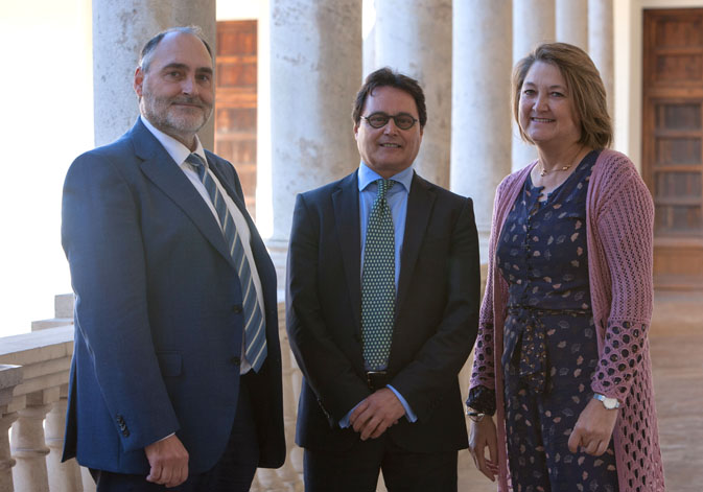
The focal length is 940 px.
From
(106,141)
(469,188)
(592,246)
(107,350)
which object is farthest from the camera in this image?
(469,188)

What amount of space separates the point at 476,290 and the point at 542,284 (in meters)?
0.19

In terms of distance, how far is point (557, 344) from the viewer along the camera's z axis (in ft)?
8.30

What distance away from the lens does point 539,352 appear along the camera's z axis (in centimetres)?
254

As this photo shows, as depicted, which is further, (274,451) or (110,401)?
(274,451)

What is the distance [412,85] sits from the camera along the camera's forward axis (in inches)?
106

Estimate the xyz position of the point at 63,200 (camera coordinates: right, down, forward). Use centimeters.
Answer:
(-66, -11, 216)

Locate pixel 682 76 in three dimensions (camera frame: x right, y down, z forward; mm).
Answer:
(5467, -2794, 15492)

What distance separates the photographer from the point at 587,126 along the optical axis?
258cm

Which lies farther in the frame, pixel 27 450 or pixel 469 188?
pixel 469 188

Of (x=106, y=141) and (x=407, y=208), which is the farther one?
(x=106, y=141)

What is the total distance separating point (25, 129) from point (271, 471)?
9.89m

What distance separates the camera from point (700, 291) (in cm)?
1449

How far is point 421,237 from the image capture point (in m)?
2.64

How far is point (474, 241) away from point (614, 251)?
419mm

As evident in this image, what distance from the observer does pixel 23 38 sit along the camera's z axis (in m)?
13.0

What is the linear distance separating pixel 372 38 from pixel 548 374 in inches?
305

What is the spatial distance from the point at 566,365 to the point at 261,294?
840 millimetres

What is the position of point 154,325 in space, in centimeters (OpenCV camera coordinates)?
(-47, 19, 225)

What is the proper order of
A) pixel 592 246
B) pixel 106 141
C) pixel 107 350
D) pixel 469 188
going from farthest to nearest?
pixel 469 188
pixel 106 141
pixel 592 246
pixel 107 350

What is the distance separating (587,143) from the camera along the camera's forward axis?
263 cm

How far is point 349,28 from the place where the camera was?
4.68 m

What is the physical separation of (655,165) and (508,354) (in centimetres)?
1390
